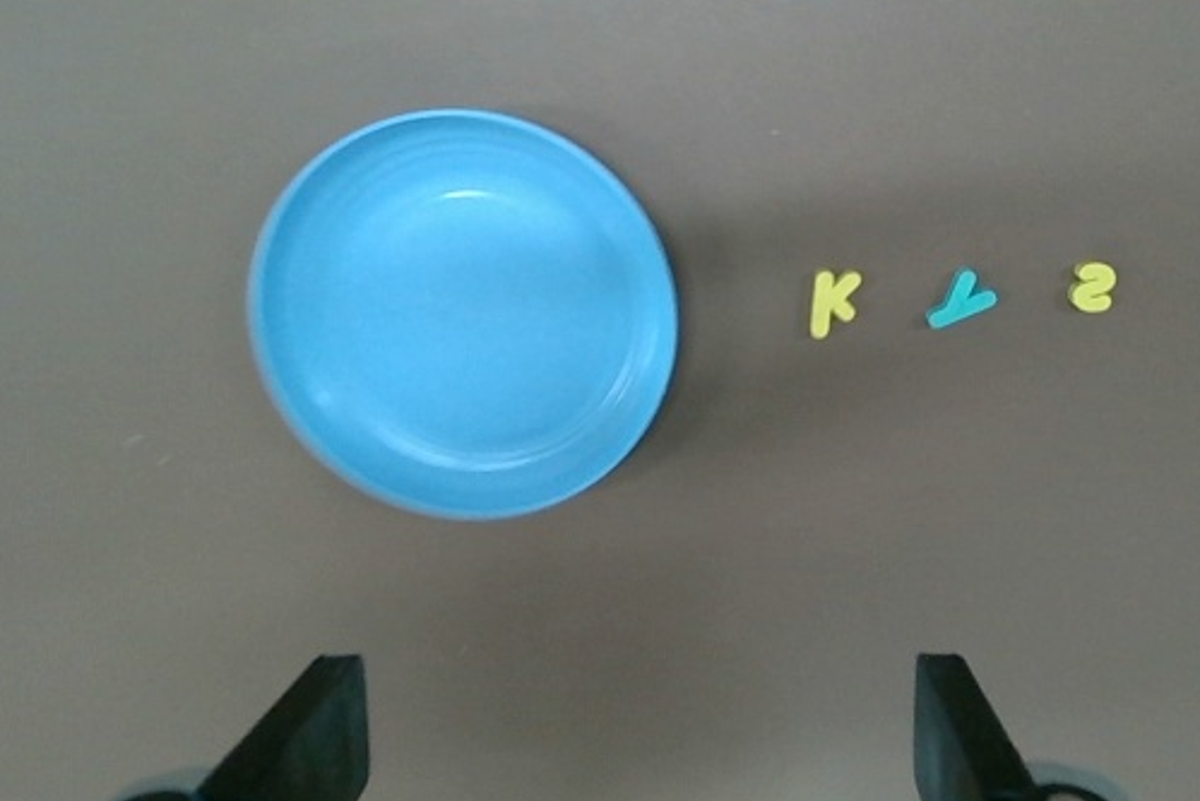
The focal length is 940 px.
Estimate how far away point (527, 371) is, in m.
0.460
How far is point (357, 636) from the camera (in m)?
0.504
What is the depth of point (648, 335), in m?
0.447
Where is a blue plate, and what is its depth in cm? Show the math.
Location: (462, 306)
Endpoints: (248, 315), (674, 315)
Size in pixels = 674 - 248 = 426 px
Actual size: about 19.7 cm
Depth = focal length * actual size / size in pixels = 940 * 19.7 / 426 = 43.5 cm
